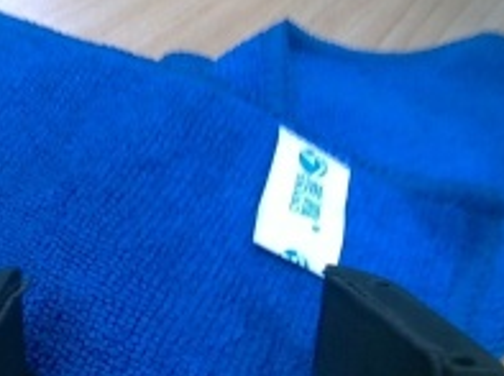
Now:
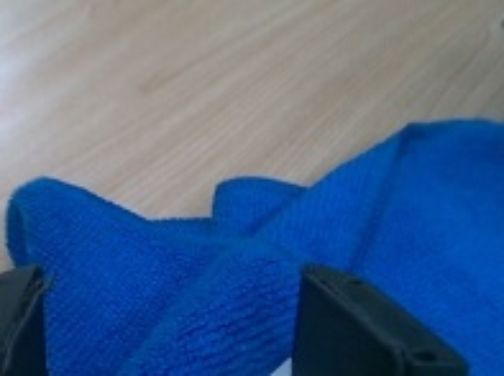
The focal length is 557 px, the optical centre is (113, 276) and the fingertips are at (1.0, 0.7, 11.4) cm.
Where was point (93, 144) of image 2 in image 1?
out of view
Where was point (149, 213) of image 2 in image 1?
[138, 55]
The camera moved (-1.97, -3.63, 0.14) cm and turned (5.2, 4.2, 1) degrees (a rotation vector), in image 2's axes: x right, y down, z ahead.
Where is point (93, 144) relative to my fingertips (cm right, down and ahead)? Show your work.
In image 1: out of view, so can't triangulate
Estimated depth ≈ 21.6 cm
Right of the camera = (x - centre x) × depth / focal length = (93 - 113) × 21.6 / 557 = -0.8 cm
Down from the camera = (y - centre y) × depth / focal length = (144 - 276) × 21.6 / 557 = -5.1 cm
Offset = (right, down, depth) - fingertips = (-0.8, -5.1, 21.6) - (1.0, 0.7, 11.4) = (-1.8, -5.8, 10.2) cm
Between the fingers? no
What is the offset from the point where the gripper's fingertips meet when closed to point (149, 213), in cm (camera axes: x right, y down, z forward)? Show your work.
In image 1: (138, 55)
Lens distortion: small
With the camera's turn undone = (138, 55) rotated by (-5.2, -4.2, -1) degrees = (94, 112)
Disparity in y = 112 - 213 = -101 px
Pixels from centre = 112 - 276 = -164 px
Depth = (focal length × move down - pixels from centre × move ahead) / disparity = (557 × (-3.63) - (-164) × 0.14) / (-101) = (-2021.91 - (-22.96)) / (-101) = -1998.95 / (-101) = 19.8 cm
Right of the camera = (x - centre x) × depth / focal length = (149 - 113) × 19.8 / 557 = 1.3 cm
Down from the camera = (y - centre y) × depth / focal length = (213 - 276) × 19.8 / 557 = -2.2 cm
Offset = (right, down, depth) - fingertips = (1.3, -2.2, 19.8) - (1.0, 0.7, 11.4) = (0.3, -2.9, 8.4) cm
Between the fingers? no
